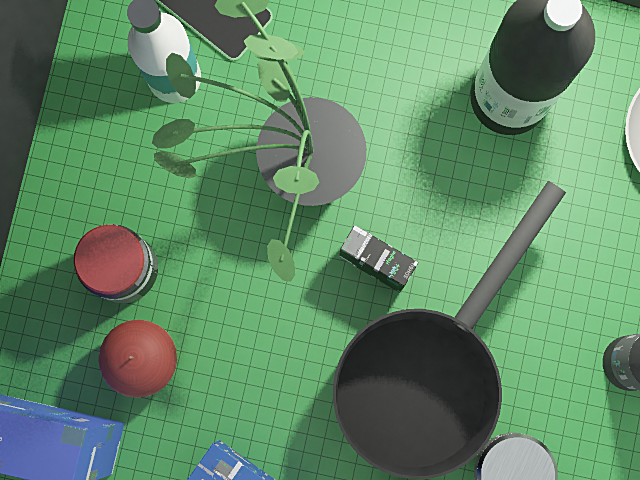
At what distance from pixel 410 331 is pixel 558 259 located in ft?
0.59

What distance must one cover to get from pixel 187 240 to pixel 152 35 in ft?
0.87

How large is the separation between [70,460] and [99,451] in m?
0.10

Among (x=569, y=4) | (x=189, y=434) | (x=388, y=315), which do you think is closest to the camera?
(x=569, y=4)

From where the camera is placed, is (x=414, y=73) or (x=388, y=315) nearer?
(x=388, y=315)

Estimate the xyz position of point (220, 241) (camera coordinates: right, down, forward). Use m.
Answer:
(-0.109, 0.002, 1.322)

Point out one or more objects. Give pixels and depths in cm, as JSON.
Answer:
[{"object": "box", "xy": [377, 258], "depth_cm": 123.6}, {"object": "jar", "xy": [115, 263], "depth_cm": 122.0}]

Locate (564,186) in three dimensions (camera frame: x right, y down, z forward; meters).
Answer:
(0.270, -0.059, 1.328)

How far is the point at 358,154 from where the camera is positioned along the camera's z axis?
123.0 cm

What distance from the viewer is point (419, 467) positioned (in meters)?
1.29

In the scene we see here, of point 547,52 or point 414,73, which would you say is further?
point 414,73

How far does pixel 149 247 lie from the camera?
1281mm

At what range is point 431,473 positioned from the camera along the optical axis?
47.60 inches

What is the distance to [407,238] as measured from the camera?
1.32 meters

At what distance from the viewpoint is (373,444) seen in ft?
4.23

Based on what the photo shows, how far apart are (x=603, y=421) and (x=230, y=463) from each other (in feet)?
1.33

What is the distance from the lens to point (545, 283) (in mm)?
1314

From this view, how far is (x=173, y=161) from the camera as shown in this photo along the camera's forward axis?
1.12 m
